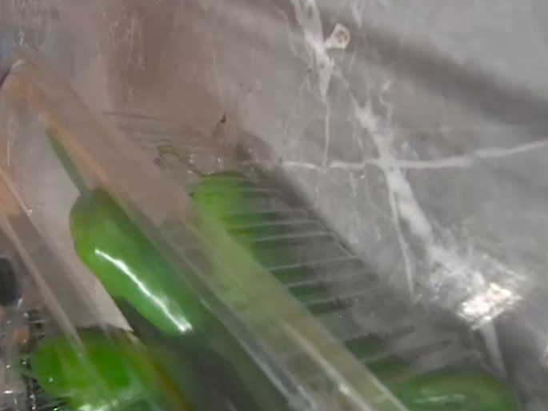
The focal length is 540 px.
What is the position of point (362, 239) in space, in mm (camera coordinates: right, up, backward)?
(23, -9, -141)

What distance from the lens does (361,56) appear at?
13.8 centimetres

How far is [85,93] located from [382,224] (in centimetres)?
18.1

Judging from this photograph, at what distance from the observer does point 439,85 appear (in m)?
0.122

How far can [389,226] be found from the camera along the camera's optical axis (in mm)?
134

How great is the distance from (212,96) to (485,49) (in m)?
0.098

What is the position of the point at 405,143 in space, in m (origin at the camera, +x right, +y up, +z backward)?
(0.031, 0.013, -0.129)

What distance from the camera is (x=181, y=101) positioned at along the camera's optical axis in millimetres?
201

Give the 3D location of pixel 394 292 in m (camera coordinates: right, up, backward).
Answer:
(0.030, -0.021, -0.133)

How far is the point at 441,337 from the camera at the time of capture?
12.4 cm

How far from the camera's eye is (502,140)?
0.364ft

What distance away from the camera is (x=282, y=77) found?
160mm

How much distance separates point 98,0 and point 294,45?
12.9 cm

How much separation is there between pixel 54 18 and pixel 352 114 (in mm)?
205

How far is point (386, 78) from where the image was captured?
5.20 inches

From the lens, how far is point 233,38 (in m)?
0.176
